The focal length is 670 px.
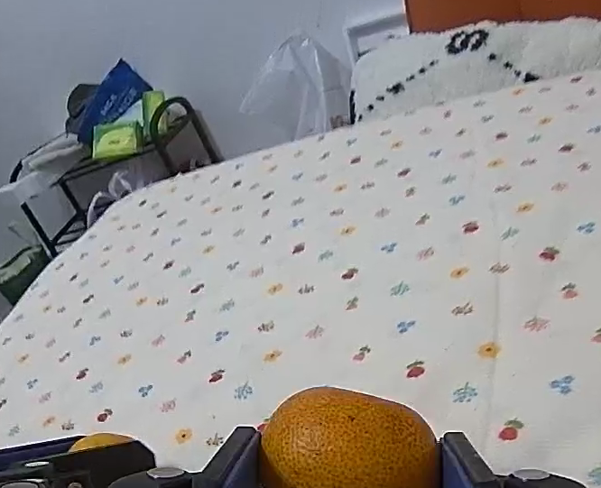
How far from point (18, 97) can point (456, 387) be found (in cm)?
219.0

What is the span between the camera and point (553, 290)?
0.231 meters

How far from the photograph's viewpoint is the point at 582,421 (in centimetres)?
17.8

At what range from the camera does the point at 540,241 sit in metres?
0.256

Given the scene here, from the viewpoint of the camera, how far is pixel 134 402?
0.926 feet

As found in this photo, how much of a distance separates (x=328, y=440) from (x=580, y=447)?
8.8 cm

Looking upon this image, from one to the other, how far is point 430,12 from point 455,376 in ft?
1.945

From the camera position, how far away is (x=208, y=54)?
1812mm

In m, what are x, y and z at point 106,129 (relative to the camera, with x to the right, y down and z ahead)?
(-0.542, -0.322, 1.819)

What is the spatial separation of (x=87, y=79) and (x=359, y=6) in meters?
0.876

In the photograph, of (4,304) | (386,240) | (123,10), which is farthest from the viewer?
(4,304)

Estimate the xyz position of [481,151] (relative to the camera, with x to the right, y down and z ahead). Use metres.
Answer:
(0.094, -0.050, 0.344)

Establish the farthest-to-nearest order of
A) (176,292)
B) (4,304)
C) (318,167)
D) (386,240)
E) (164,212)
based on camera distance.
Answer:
(4,304), (164,212), (318,167), (176,292), (386,240)

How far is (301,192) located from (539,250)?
168 mm

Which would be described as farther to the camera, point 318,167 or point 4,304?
point 4,304

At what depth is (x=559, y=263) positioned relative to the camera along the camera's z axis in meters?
0.241

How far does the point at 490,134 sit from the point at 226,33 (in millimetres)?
1526

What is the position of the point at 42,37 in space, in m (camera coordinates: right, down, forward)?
(-0.804, -0.644, 1.922)

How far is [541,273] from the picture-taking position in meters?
0.241

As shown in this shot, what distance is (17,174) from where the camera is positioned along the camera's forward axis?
79.79 inches

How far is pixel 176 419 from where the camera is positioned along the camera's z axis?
26.0 cm

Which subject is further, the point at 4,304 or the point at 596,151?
the point at 4,304
